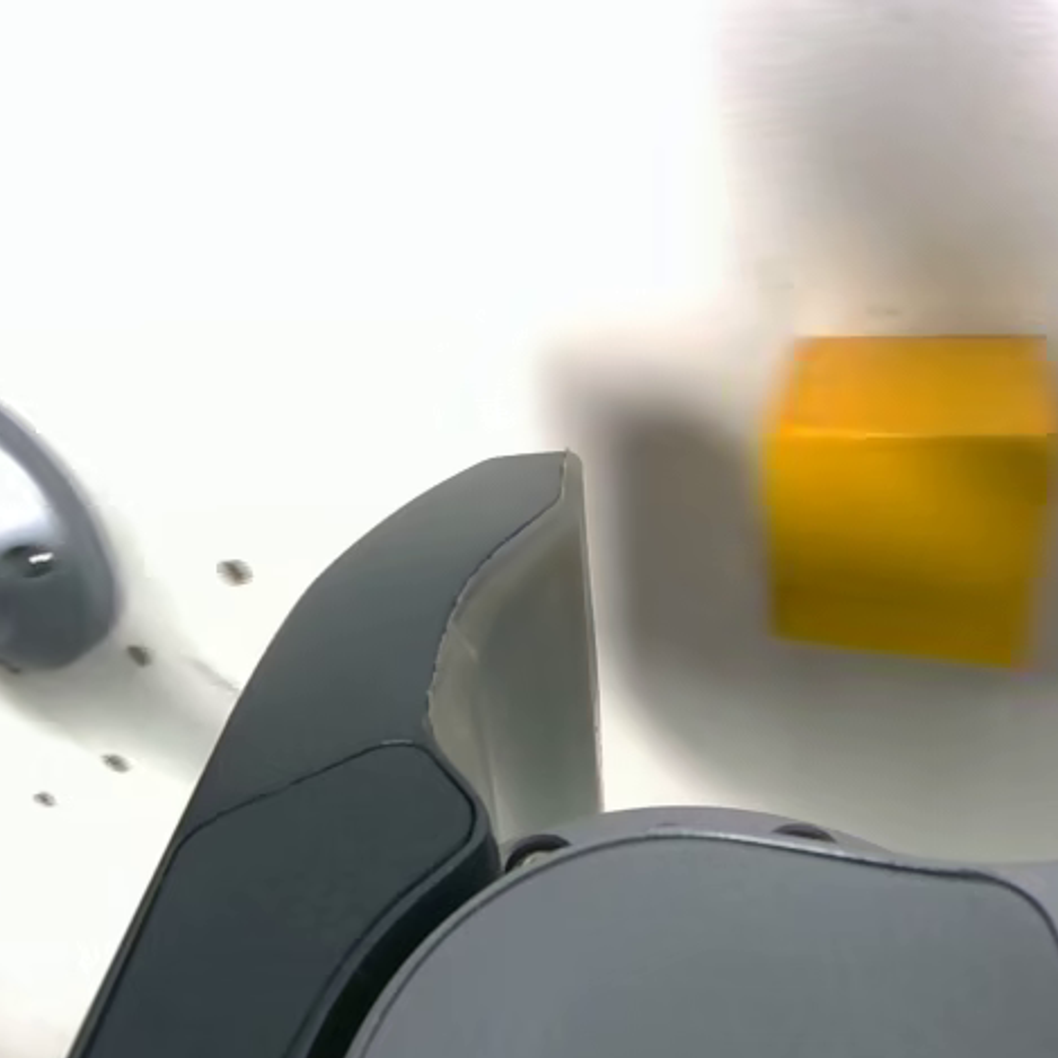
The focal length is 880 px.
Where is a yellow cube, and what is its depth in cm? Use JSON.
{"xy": [917, 450], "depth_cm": 12.2}
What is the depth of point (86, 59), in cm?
18.1
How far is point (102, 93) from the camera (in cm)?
18.4
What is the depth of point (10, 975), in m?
0.51
